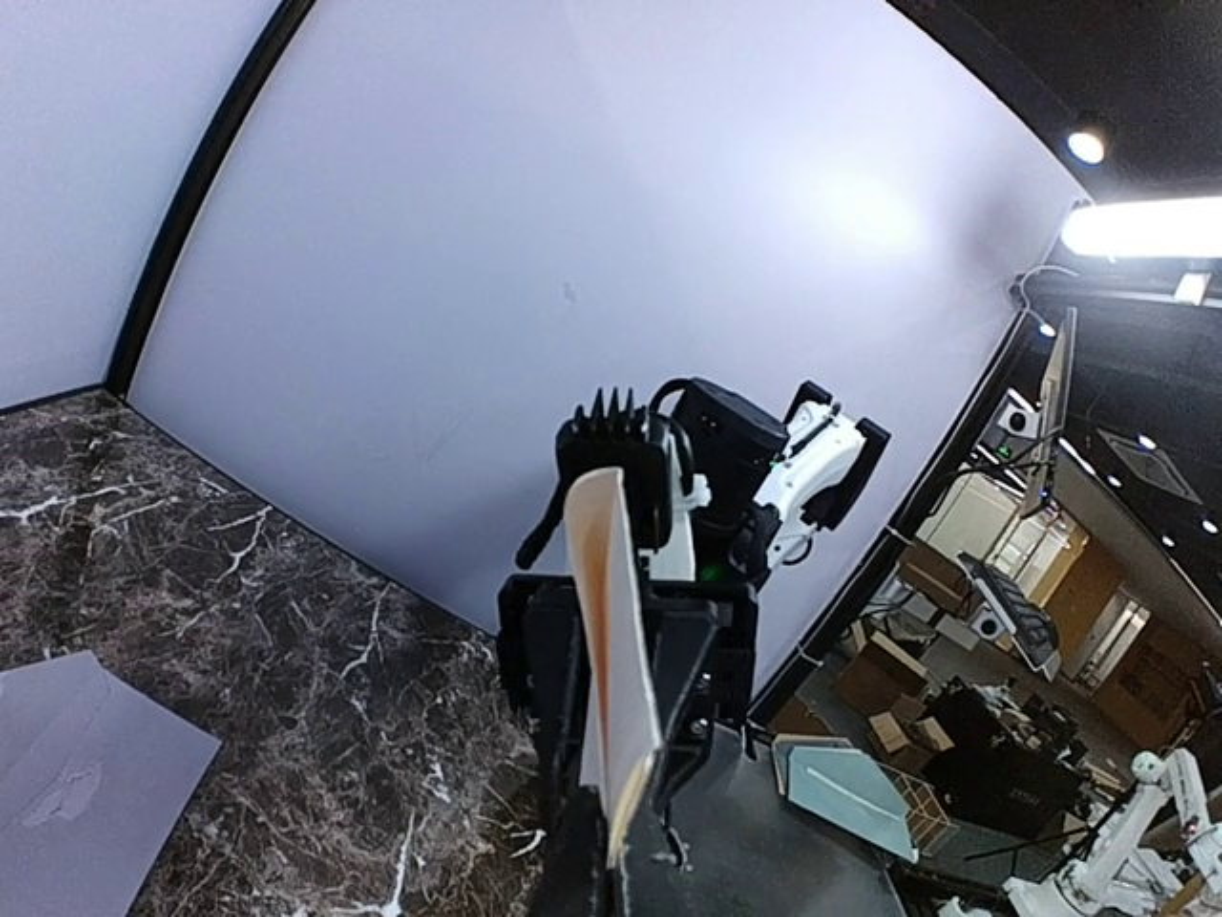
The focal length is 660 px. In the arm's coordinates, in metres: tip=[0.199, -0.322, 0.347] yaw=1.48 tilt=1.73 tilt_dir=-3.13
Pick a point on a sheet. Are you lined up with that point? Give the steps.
Sheet: pixel (608, 612)
Spot straight below the gripper: below the image
Gap right in the image ≈ -0.013 m
Gap up in the image ≈ 0.021 m
Image right, in the arm's axes = (cos(yaw), sin(yaw)) = (cos(1.48), sin(1.48)) = (0.091, 0.996)
Image up, in the arm's axes = (-sin(yaw), cos(yaw)) = (-0.996, 0.091)
Move = gap right · image right + gap up · image up = -0.013 · (0.091, 0.996) + 0.021 · (-0.996, 0.091) = (-0.022, -0.011) m
Goal = tip + move = (0.199, -0.322) + (-0.022, -0.011) = (0.177, -0.333) m
Length of the move = √((-0.022)² + (-0.011)²) = 0.025 m
Lined up (within 0.02 m)? 0.025 ≥ 0.02, so no
